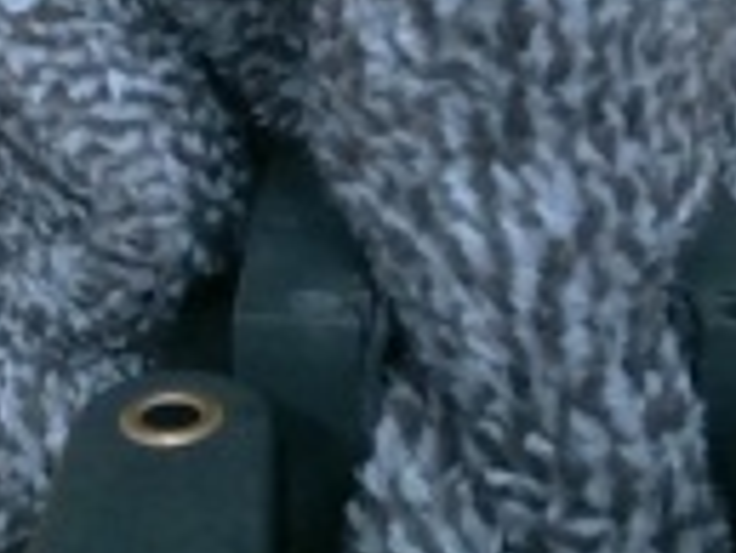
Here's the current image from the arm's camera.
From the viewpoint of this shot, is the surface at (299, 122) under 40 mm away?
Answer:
no
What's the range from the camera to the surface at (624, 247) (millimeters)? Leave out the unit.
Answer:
74
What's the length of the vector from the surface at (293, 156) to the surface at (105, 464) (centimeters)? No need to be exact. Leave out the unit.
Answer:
3
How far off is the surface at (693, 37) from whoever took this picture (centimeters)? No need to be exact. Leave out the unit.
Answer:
7
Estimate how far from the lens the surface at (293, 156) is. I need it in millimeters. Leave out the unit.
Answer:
91
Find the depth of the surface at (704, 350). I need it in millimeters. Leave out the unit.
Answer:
75
